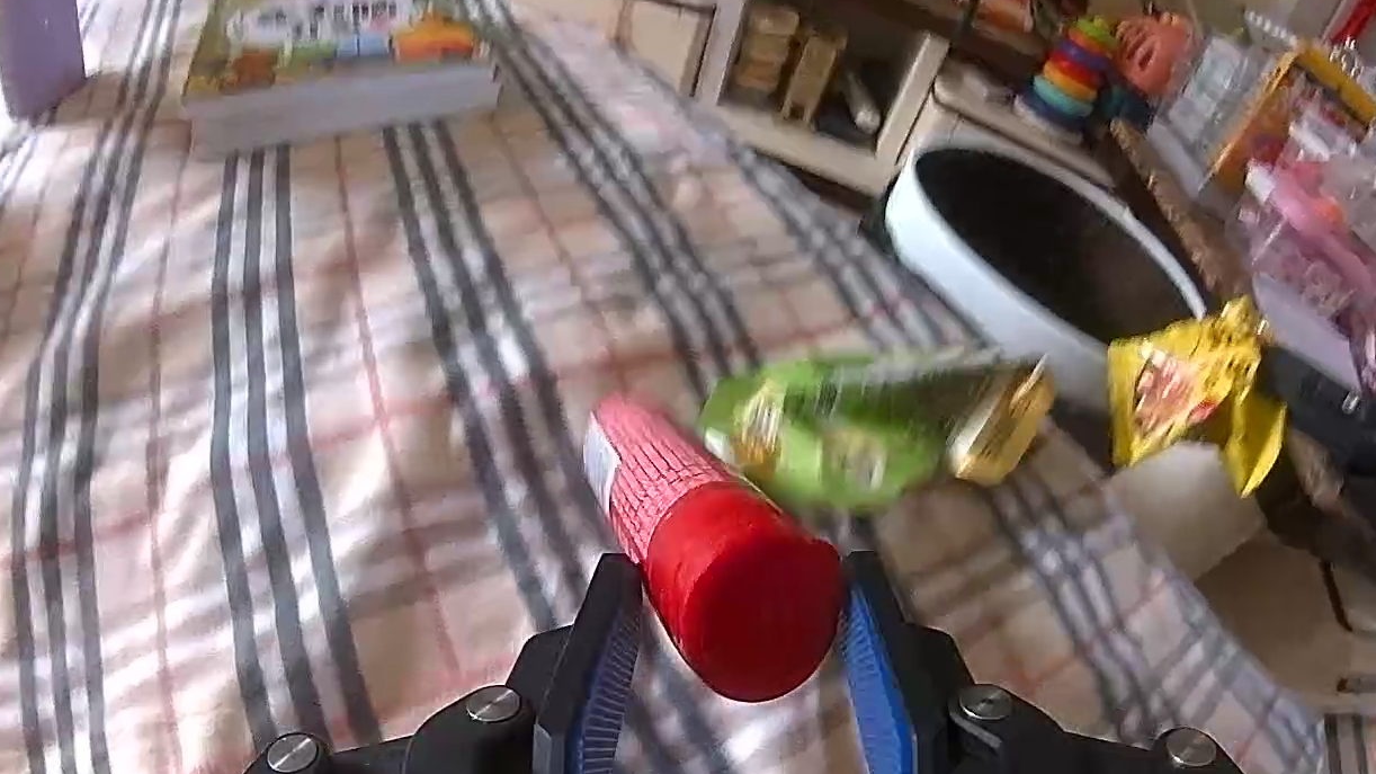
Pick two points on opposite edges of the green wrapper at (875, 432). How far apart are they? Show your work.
Real span ≈ 4.4 cm
Edge pixels: (873, 511), (878, 368)
Span in the image = √((878 - 873)² + (511 - 368)²) = 143 px
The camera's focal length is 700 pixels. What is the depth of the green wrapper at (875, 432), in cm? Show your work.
Distance = focal length × real span / span in the image = 700 × 4.4 / 143 = 21.5 cm
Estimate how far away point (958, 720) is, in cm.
7.0
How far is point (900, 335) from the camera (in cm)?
27.8
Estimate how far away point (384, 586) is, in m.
0.160
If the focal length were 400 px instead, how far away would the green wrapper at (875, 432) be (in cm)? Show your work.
Distance = focal length × real span / span in the image = 400 × 4.4 / 143 = 12.3 cm
